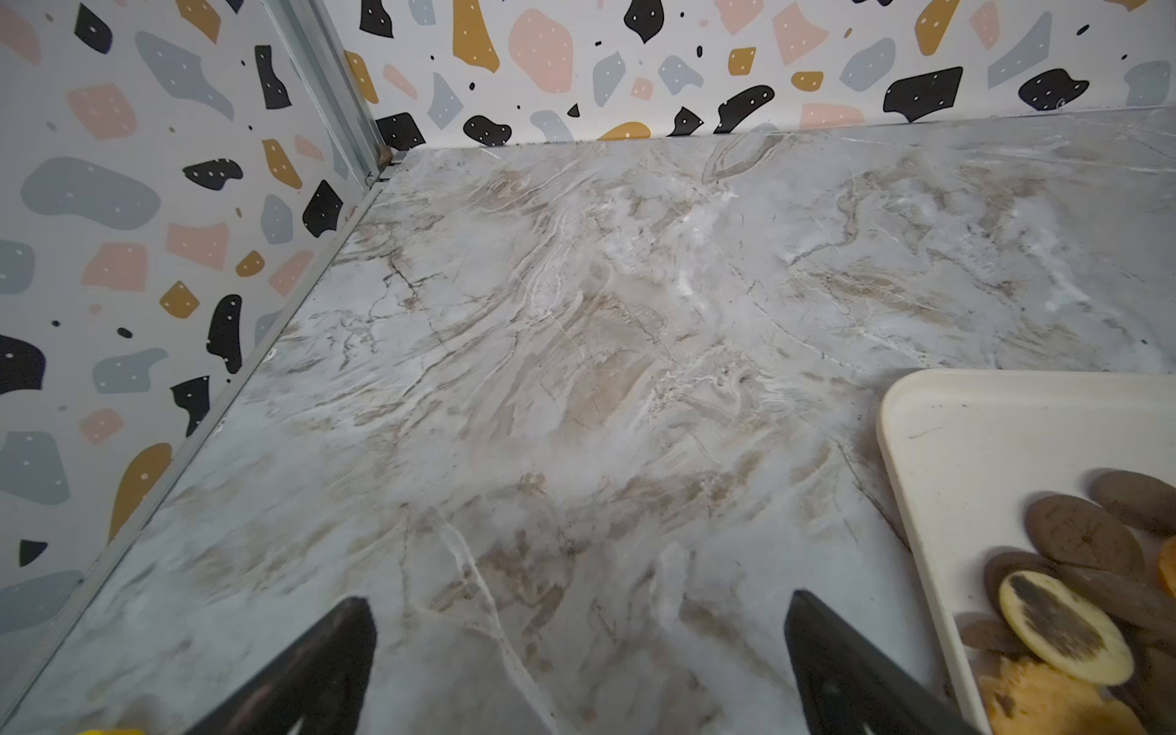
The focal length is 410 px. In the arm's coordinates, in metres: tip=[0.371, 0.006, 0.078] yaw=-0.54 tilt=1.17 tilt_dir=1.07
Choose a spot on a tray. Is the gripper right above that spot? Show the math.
Tray: pixel (990, 440)
Spot straight below the gripper: (600, 664)
Offset right in the picture ≈ 0.169 m
Offset up in the picture ≈ 0.072 m
Picture right, in the arm's axes = (cos(yaw), sin(yaw)) = (cos(-0.54), sin(-0.54)) = (0.858, -0.514)
Picture up, in the arm's axes = (-sin(yaw), cos(yaw)) = (0.514, 0.858)
Move = offset right × picture right + offset up × picture up = 0.169 × (0.858, -0.514) + 0.072 × (0.514, 0.858) = (0.182, -0.025) m
Target = tip + move = (0.371, 0.006) + (0.182, -0.025) = (0.553, -0.019) m
Distance to move = √(0.182² + (-0.025)²) = 0.184 m
Lined up (within 0.02 m)? 0.184 ≥ 0.02, so no
